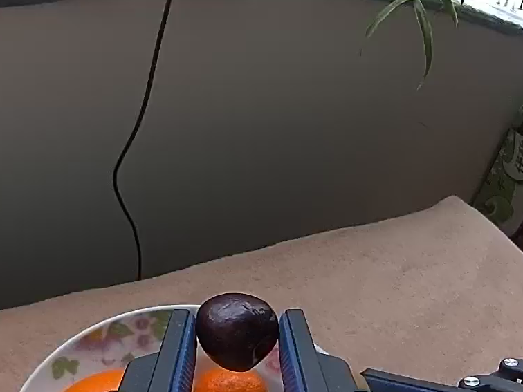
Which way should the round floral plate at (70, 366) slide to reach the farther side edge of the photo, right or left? right
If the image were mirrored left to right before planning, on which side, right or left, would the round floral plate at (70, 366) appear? right
